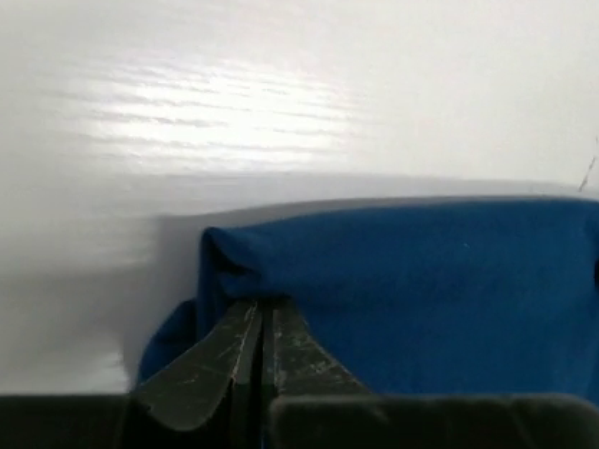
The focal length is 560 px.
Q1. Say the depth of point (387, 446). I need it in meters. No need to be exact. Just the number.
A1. 0.03

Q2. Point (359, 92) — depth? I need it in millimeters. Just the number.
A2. 172

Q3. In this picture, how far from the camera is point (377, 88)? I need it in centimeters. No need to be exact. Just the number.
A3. 18

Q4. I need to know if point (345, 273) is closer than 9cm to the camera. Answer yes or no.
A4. No

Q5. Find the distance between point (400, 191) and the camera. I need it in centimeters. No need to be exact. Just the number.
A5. 19

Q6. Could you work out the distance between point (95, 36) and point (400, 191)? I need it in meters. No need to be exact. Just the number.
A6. 0.11

